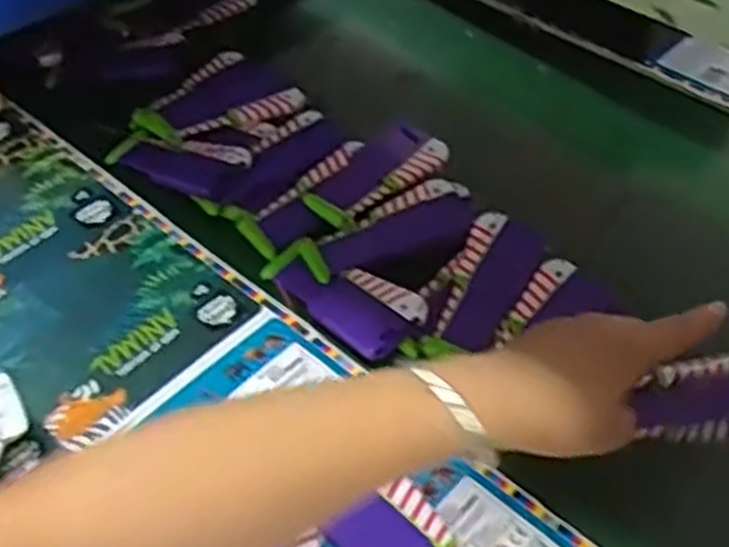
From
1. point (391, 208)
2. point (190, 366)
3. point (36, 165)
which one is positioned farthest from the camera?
point (36, 165)

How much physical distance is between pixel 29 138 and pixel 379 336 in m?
0.35

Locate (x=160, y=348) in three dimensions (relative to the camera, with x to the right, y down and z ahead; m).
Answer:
(-0.129, 0.047, 0.551)

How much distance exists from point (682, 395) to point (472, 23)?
476 millimetres

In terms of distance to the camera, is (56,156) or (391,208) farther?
(56,156)

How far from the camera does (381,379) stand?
36.7cm

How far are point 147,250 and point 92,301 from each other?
0.05m

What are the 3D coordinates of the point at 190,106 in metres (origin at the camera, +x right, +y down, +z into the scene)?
(-0.145, -0.141, 0.721)

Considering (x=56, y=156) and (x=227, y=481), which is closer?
(x=227, y=481)

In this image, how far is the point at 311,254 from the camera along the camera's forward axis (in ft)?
1.92

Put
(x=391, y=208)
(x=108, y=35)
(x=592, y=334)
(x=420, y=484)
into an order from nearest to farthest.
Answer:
(x=592, y=334)
(x=420, y=484)
(x=391, y=208)
(x=108, y=35)

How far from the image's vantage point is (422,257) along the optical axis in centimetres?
59.3

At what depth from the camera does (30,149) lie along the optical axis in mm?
678

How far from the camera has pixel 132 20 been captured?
0.77 m

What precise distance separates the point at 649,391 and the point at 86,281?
37.1cm

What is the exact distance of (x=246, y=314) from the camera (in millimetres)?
563

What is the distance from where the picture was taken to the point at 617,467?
18.98 inches

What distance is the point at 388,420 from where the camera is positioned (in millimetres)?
352

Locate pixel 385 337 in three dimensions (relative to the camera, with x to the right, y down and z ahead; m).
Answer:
(0.013, 0.040, 0.530)

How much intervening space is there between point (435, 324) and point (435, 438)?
0.609 ft

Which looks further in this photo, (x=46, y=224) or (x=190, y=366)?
(x=46, y=224)

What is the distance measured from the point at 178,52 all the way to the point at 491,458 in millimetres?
536

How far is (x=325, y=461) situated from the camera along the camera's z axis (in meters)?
0.34
